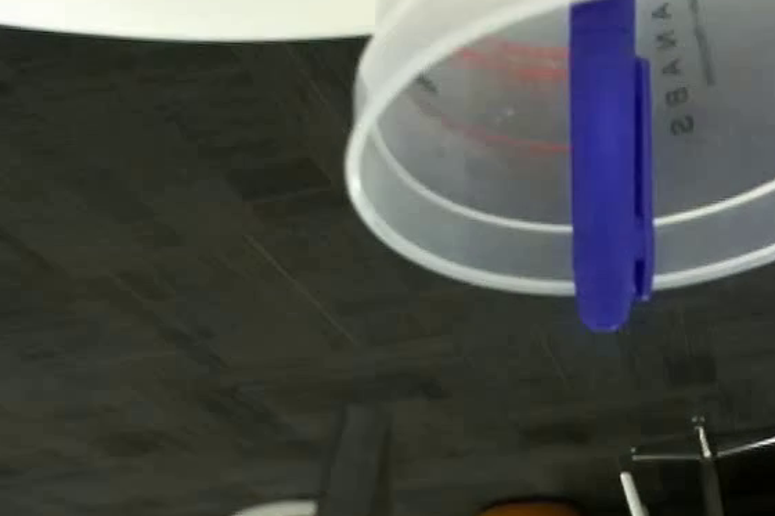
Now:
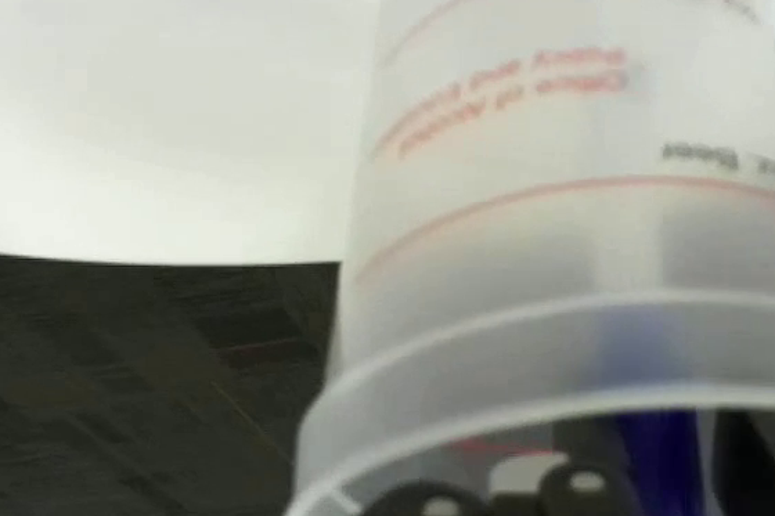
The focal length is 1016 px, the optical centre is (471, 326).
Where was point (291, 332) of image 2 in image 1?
[319, 181]
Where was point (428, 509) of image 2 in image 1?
on the gripper
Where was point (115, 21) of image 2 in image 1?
out of view
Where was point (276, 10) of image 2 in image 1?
out of view
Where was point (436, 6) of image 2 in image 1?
out of view
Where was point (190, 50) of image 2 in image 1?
out of view
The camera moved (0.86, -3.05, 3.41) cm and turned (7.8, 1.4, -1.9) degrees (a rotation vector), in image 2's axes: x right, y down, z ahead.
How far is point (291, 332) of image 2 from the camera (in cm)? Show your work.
Same point in image 1: (319, 181)
Lens distortion: small
Corrected for the turn = (319, 181) rotated by (-7.8, -1.4, 1.9) degrees = (298, 315)
Parallax in y = 315 - 332 = -17 px
Pixels from centre = 315 - 326 = -11 px
Depth = (focal length * move down - pixels from centre * move ahead) / parallax = (1016 * (-3.05) - (-11) * 3.41) / (-17) = (-3098.8 - (-37.51)) / (-17) = -3061.29 / (-17) = 180.1 cm
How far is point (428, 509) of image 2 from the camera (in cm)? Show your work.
Same point in image 1: it moves with the camera, so can't triangulate
Depth: about 11.9 cm
